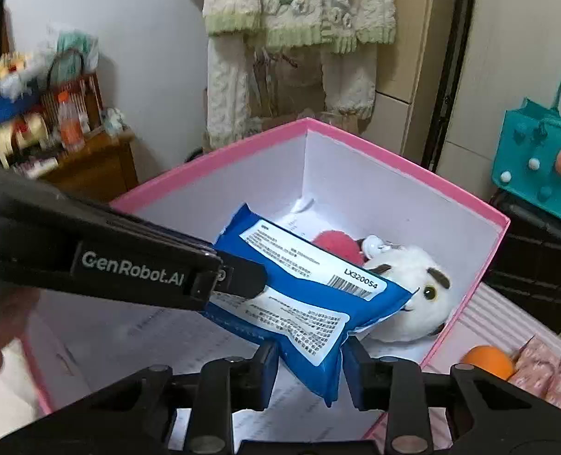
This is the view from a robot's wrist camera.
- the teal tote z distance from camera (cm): 53.6
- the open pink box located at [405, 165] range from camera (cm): 26.4
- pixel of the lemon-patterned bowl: Lemon-patterned bowl not found
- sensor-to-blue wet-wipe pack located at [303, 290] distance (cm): 16.9
